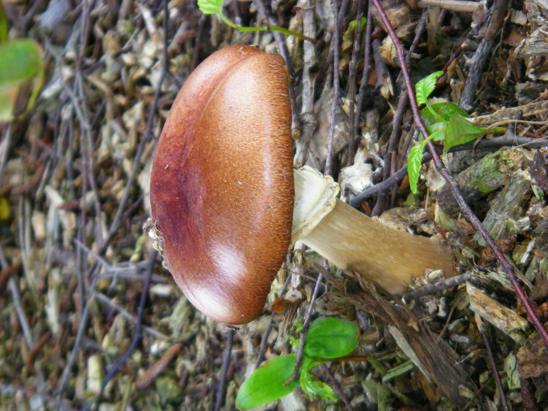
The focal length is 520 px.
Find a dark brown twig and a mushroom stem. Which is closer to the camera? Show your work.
Dark brown twig: pixel (365, 70), depth ≈ 20.0 cm
Mushroom stem: pixel (362, 237), depth ≈ 16.6 cm
Compare the depths: 16.6 < 20.0
Answer: mushroom stem
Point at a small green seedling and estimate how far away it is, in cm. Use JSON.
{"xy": [441, 126], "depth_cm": 16.3}
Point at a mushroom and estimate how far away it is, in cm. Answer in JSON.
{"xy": [256, 194], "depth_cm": 13.4}
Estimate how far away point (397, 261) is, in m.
0.173
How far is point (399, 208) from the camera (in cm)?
18.9
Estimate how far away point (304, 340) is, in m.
0.177
